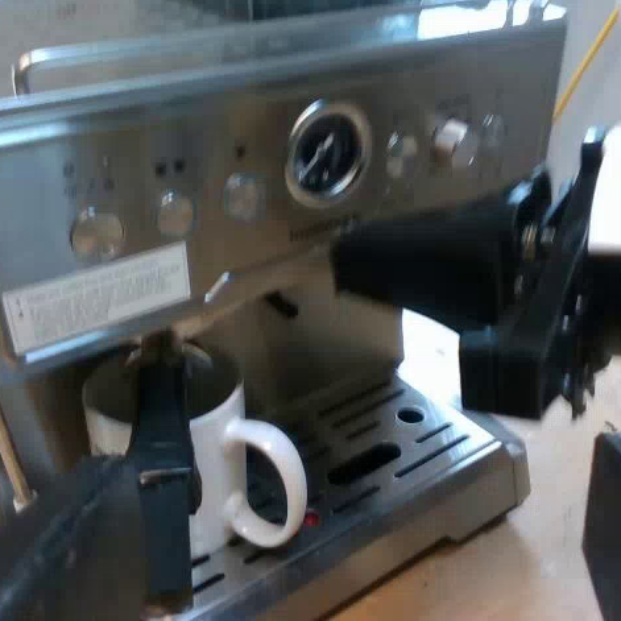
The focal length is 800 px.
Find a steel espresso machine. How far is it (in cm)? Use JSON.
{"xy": [169, 179], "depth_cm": 28.9}
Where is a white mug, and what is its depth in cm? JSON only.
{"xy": [219, 429], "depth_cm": 39.5}
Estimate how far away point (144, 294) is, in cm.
30.4
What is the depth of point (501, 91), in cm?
38.5
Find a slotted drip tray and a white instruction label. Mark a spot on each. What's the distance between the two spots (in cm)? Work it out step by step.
Slotted drip tray: pixel (404, 475), depth ≈ 49.1 cm
White instruction label: pixel (49, 311), depth ≈ 28.2 cm
Difference across the image ≈ 17.1 cm
Depth difference = 49.1 - 28.2 = 20.9 cm
Distance = √(difference across the image² + depth difference²) = √(17.1² + 20.9²) = 27.0 cm
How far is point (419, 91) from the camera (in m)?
0.35
